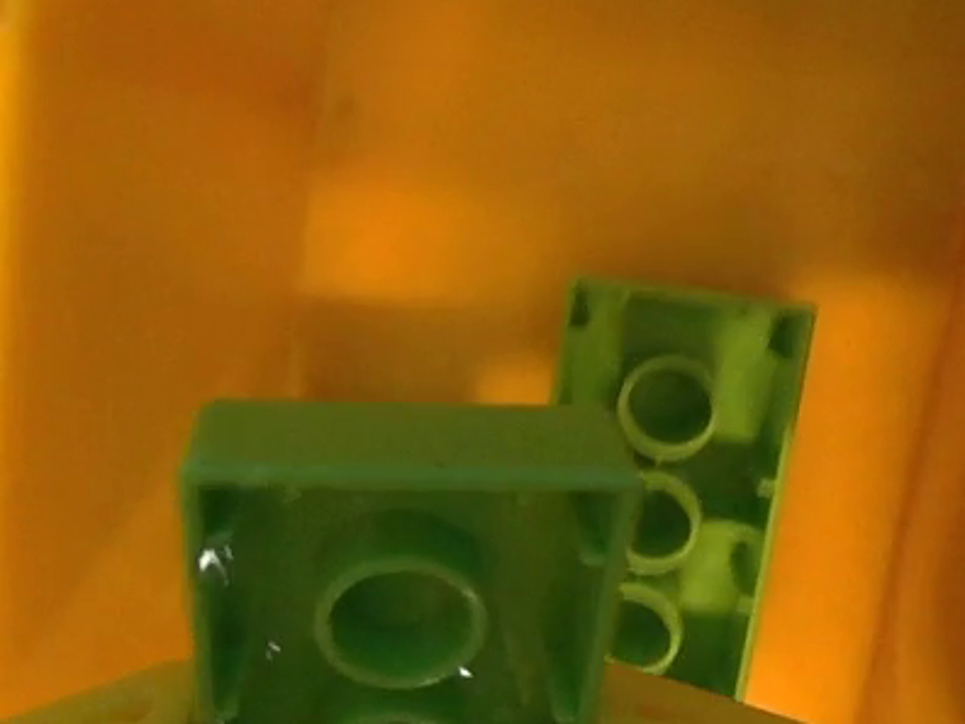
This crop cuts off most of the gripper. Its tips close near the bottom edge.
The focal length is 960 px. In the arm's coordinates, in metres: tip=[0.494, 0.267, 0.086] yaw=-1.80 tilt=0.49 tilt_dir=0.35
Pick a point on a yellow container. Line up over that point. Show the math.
Yellow container: at (127, 247)
Where the gripper would land: (388, 708)
Offset right in the picture ≈ -0.032 m
Offset up in the picture ≈ 0.046 m
Picture right, in the arm's axes = (cos(yaw), sin(yaw)) = (cos(-1.80), sin(-1.80)) = (-0.227, -0.974)
Picture up, in the arm's axes = (-sin(yaw), cos(yaw)) = (0.974, -0.227)
Move = offset right · picture right + offset up · picture up = -0.032 · (-0.227, -0.974) + 0.046 · (0.974, -0.227) = (0.052, 0.021) m
New position = tip + move = (0.494, 0.267) + (0.052, 0.021) = (0.546, 0.288) m
Length of the move = √(0.052² + 0.021²) = 0.056 m
Lined up to begin with (within 0.02 m)? 0.056 ≥ 0.02, so no
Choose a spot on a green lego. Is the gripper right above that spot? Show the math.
Green lego: at (395, 588)
Where the gripper would land: (388, 708)
Offset right in the picture ≈ 0.005 m
Offset up in the picture ≈ 0.018 m
Picture right, in the arm's axes = (cos(yaw), sin(yaw)) = (cos(-1.80), sin(-1.80)) = (-0.227, -0.974)
Picture up, in the arm's axes = (-sin(yaw), cos(yaw)) = (0.974, -0.227)
Move = offset right · picture right + offset up · picture up = 0.005 · (-0.227, -0.974) + 0.018 · (0.974, -0.227) = (0.016, -0.009) m
New position = tip + move = (0.494, 0.267) + (0.016, -0.009) = (0.510, 0.258) m
Length of the move = √(0.016² + (-0.009)²) = 0.018 m
Lined up (within 0.02 m)? 0.018 < 0.02, so yes
